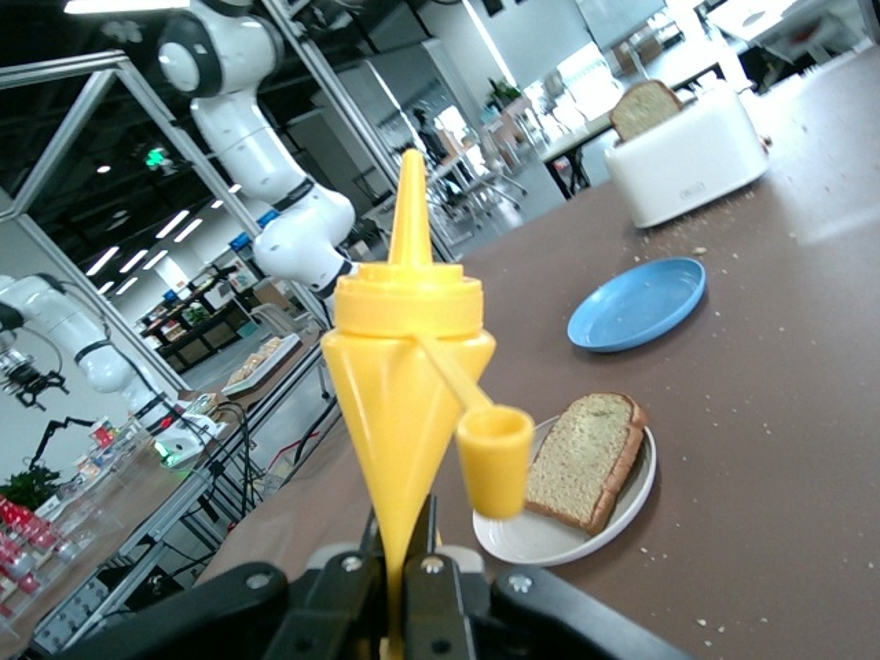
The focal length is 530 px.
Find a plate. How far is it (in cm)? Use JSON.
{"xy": [649, 299], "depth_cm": 75.4}
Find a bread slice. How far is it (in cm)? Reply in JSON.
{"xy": [585, 459], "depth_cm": 51.3}
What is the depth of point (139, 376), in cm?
162.0
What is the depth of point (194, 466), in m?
1.547
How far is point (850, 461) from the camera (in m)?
0.388
